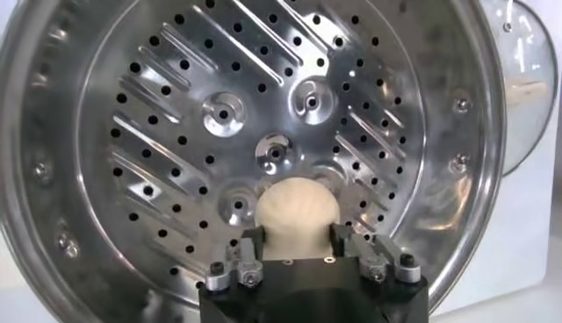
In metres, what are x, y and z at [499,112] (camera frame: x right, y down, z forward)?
(0.144, -0.035, 0.193)

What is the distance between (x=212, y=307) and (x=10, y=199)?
113mm

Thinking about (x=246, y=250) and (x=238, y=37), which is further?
(x=238, y=37)

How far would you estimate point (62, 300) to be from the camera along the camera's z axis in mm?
155

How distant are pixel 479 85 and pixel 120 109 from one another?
0.247 meters

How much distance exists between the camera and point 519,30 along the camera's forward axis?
447mm

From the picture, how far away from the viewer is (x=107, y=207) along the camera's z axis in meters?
0.204

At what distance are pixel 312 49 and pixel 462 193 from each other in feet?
0.525

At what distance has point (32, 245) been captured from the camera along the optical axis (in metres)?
0.149

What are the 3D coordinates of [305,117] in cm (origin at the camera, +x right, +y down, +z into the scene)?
(1.7, -3.9, 23.5)

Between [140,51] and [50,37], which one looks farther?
[140,51]

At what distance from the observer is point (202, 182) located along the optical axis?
0.226 metres

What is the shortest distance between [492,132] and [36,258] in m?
0.285

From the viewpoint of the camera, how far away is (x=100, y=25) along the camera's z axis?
0.591 ft

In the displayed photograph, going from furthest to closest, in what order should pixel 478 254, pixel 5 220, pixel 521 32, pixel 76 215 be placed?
1. pixel 478 254
2. pixel 521 32
3. pixel 76 215
4. pixel 5 220

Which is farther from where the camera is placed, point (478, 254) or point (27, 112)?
point (478, 254)

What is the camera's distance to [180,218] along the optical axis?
0.225m

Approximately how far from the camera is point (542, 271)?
549 mm

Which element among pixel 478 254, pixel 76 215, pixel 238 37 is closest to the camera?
pixel 76 215

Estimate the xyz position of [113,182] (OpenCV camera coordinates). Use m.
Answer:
(-0.122, 0.012, 0.206)

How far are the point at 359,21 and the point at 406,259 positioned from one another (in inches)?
7.25

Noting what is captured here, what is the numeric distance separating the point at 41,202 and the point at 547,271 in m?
0.771

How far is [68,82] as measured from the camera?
17.5cm
